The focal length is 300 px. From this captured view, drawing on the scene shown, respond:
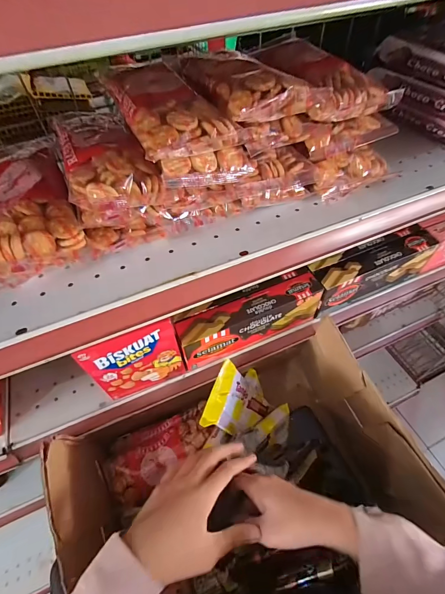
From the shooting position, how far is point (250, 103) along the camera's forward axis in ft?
0.805

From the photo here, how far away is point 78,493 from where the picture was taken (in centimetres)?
40.2

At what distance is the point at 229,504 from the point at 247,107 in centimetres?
42.8

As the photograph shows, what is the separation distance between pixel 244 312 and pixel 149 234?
0.542 feet

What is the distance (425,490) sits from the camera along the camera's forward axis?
14.58 inches

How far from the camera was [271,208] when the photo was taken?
1.122 feet

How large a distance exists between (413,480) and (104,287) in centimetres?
44.1

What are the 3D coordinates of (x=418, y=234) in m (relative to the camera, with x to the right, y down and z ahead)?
(0.315, -0.100, 0.489)

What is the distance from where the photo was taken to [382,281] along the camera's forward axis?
0.490m

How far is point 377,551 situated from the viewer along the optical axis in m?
0.266

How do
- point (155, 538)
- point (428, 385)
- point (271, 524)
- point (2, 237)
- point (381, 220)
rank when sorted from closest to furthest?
point (2, 237), point (155, 538), point (271, 524), point (381, 220), point (428, 385)

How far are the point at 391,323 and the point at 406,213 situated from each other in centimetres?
48.1

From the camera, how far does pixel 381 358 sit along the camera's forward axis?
38.36 inches

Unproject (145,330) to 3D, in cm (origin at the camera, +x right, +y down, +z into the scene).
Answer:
(-8.3, 3.7, 33.0)

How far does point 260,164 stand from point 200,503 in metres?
0.341

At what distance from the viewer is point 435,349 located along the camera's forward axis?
1.086 m

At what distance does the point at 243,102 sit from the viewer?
9.69 inches

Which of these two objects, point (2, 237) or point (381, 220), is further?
point (381, 220)

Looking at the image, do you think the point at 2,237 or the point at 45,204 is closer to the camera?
the point at 2,237

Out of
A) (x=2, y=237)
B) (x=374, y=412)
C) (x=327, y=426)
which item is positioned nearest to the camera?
(x=2, y=237)

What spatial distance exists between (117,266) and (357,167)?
0.857 feet

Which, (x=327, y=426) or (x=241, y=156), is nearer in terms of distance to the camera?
(x=241, y=156)

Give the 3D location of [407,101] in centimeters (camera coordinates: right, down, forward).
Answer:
(26.1, -27.6, 43.0)
